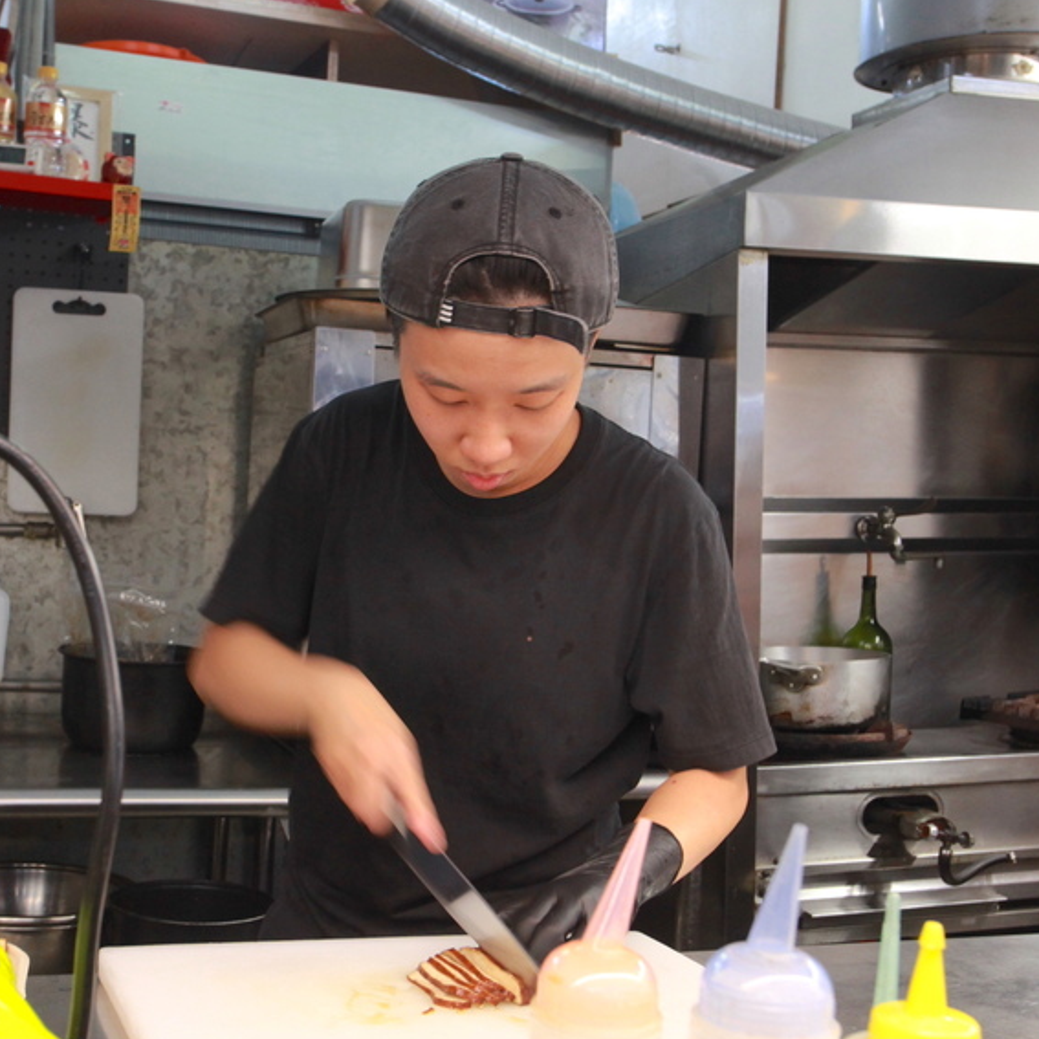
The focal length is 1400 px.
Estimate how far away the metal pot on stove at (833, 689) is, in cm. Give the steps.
Opposite edges: (760, 686), (891, 686)
Physical size ≈ 24.8 cm
Size in pixels = 891 - 760 = 131 px
Distance from the camera = focal length · physical size / size in pixels = 1400 · 24.8 / 131 = 265.0 cm
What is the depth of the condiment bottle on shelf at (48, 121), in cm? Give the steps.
Opposite edges: (47, 65), (43, 174)
Physical size ≈ 21.1 cm
Size in pixels = √((47 - 43)² + (174 - 65)²) = 109 px
Distance from the camera = focal length · physical size / size in pixels = 1400 · 21.1 / 109 = 271.0 cm
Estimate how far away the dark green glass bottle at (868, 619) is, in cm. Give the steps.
Opposite edges: (869, 573), (869, 651)
Physical size ≈ 17.8 cm
Size in pixels = 651 - 573 = 78 px
Distance from the camera = focal length · physical size / size in pixels = 1400 · 17.8 / 78 = 319.5 cm
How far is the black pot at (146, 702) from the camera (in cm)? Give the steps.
Opposite edges: (60, 704), (203, 704)
Physical size ≈ 27.8 cm
Size in pixels = 203 - 60 = 143 px
Distance from the camera = focal length · physical size / size in pixels = 1400 · 27.8 / 143 = 272.2 cm
